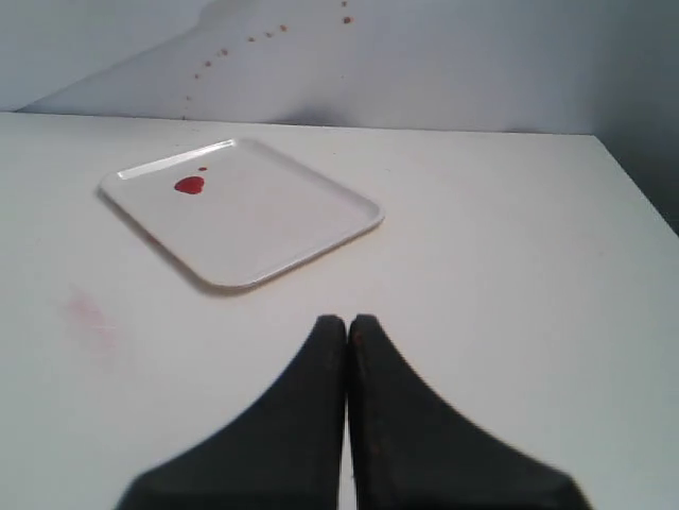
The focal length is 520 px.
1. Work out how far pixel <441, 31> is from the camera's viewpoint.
68.4 cm
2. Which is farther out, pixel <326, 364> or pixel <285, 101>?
Pixel <285, 101>
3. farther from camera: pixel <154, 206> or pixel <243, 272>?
Pixel <154, 206>
